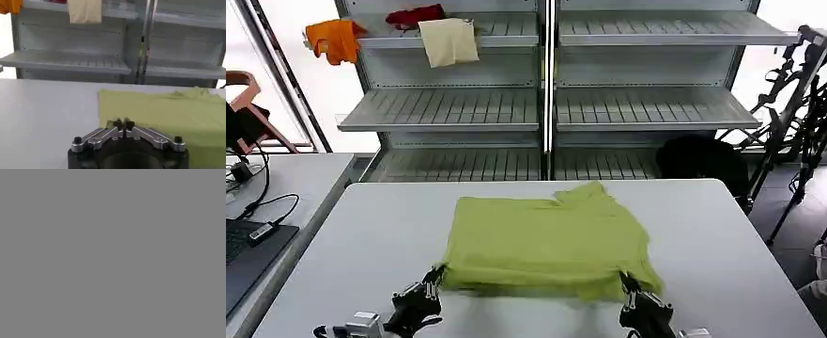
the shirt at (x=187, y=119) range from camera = 39.6 cm.
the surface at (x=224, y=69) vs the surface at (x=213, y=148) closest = The surface at (x=213, y=148).
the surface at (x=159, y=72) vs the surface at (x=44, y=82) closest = The surface at (x=44, y=82).
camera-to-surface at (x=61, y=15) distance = 123.7 cm.
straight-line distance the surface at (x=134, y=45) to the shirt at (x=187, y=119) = 75.1 cm.
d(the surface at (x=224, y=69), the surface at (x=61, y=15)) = 149.8 cm.
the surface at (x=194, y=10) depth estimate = 135.9 cm.
